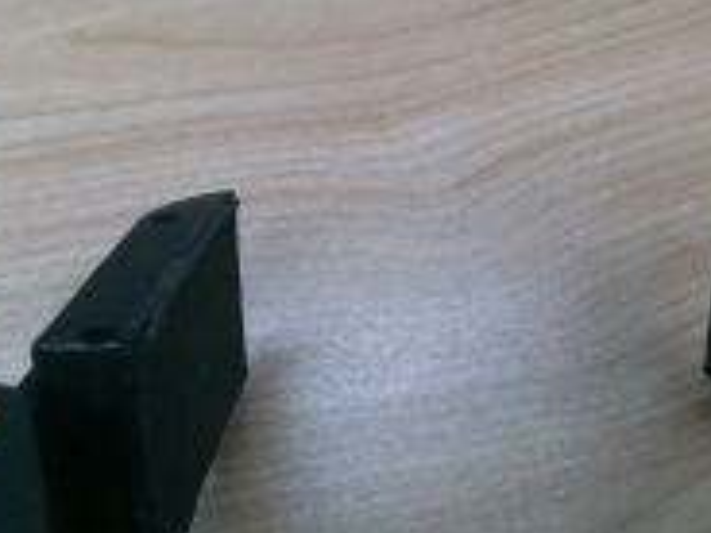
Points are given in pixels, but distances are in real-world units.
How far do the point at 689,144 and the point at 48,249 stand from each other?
0.097 m

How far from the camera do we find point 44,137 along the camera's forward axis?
0.133m

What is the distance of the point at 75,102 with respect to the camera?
0.136 meters

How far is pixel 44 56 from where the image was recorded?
141 millimetres

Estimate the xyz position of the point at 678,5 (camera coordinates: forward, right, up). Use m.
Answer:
(0.141, 0.056, 0.046)

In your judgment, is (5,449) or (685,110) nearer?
(5,449)

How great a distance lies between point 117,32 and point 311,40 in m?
0.033

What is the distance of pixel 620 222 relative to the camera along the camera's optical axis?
12.0 centimetres

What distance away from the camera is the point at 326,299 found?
116 mm

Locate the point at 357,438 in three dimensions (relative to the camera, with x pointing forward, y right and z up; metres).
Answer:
(0.107, 0.000, -0.021)

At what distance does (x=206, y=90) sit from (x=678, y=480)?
0.090 m

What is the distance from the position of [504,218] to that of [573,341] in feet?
0.069

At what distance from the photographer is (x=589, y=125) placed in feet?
0.423

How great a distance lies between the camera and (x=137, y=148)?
131mm

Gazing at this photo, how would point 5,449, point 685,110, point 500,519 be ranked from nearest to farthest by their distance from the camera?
point 5,449
point 500,519
point 685,110

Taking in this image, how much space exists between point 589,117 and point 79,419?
9.2cm

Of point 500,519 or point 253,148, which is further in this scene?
point 253,148

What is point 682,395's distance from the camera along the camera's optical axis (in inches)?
4.22

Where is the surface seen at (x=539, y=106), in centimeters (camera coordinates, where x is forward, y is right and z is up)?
(13.2, 3.0, 2.6)

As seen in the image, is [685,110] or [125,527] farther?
[685,110]

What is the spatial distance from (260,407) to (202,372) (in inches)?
1.15

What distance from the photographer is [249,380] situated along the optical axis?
0.366ft

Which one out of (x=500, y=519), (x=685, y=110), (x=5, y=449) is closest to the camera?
(x=5, y=449)
